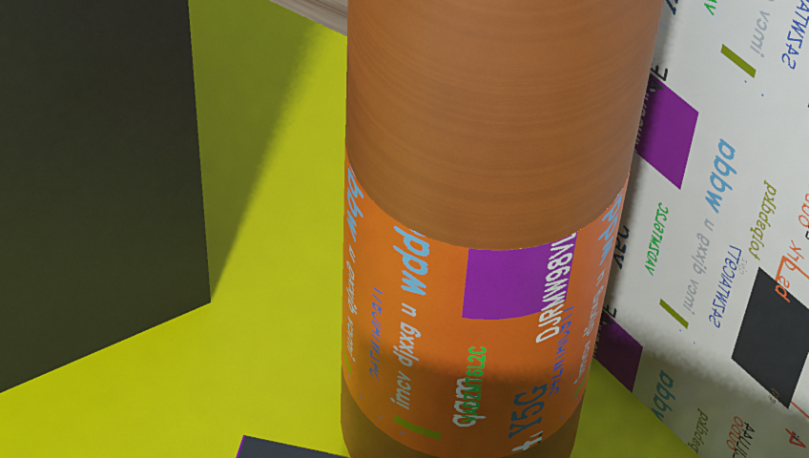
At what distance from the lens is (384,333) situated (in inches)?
23.02

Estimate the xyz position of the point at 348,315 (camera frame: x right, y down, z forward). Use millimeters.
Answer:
(-19, 29, 608)

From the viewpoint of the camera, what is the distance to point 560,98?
0.49 meters

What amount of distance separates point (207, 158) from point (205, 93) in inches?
1.44

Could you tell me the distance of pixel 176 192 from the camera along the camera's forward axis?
0.65m

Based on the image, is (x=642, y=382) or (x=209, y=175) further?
(x=209, y=175)

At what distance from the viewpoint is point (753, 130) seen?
55.1 centimetres

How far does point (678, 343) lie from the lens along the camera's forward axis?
645 millimetres

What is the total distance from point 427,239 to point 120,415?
191mm

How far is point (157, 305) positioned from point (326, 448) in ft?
0.28

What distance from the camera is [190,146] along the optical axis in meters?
0.64

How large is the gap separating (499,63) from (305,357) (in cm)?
24.8

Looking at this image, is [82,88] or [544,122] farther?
[82,88]

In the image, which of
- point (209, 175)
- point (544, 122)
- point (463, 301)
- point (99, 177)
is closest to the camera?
point (544, 122)

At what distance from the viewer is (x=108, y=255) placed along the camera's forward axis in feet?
2.15

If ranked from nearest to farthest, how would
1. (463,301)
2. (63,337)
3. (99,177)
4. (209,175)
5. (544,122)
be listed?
(544,122) < (463,301) < (99,177) < (63,337) < (209,175)

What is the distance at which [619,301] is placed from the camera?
66.3 centimetres

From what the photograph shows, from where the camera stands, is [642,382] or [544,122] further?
[642,382]

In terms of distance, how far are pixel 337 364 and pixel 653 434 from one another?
12.1 centimetres

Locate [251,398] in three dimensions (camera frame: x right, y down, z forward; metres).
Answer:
(-0.057, 0.063, 0.682)

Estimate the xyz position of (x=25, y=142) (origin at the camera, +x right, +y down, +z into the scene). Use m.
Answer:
(-0.122, -0.028, 0.591)

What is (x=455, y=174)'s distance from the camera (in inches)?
20.05

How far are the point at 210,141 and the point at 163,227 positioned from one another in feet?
0.35
